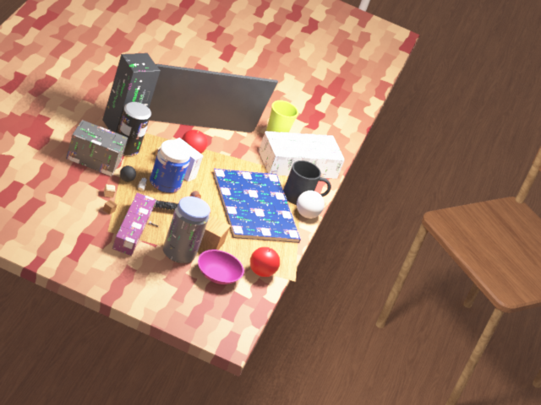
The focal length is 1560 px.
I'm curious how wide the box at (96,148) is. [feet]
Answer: 0.4 feet
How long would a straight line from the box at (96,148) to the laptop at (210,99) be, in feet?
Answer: 1.2 feet
